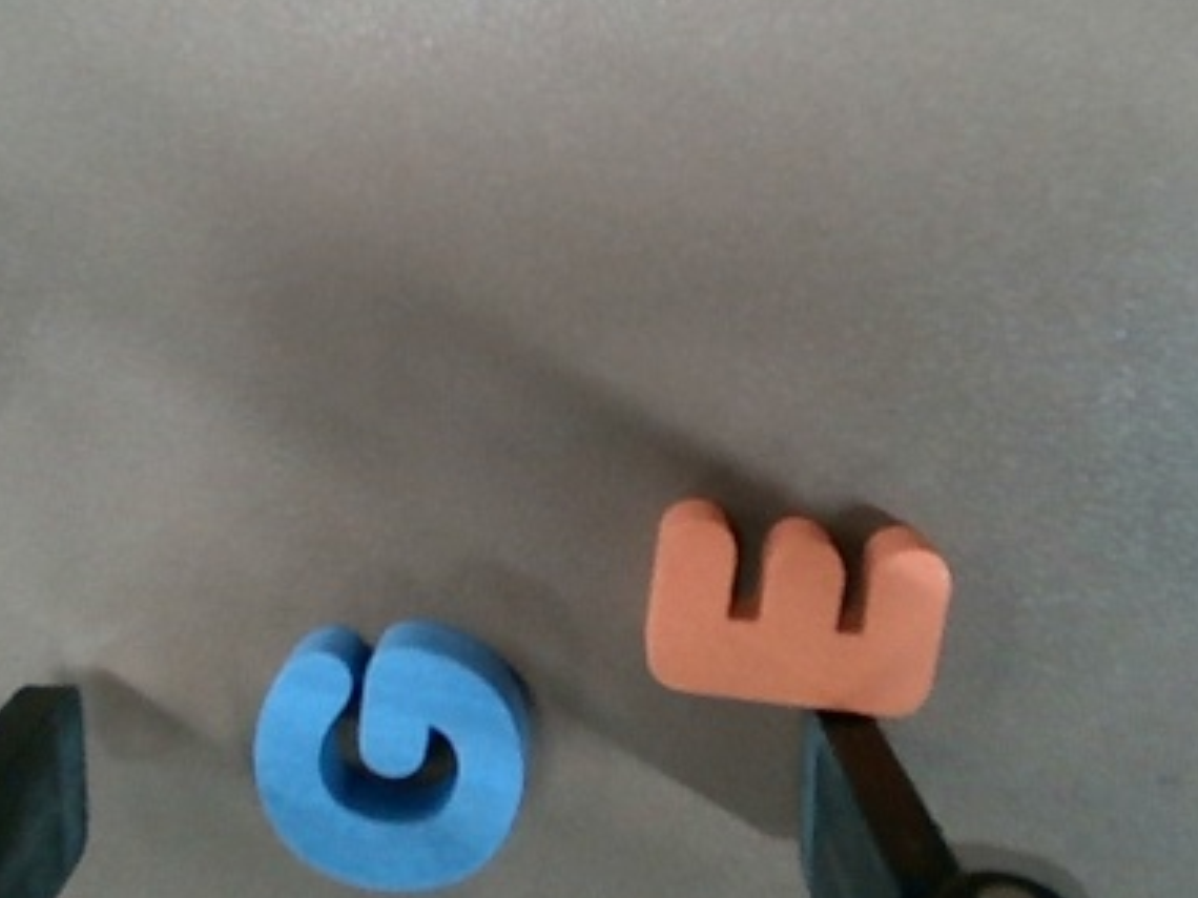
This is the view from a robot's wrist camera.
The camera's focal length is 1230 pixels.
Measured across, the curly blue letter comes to 3 cm.
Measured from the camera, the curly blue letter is 14 cm away.
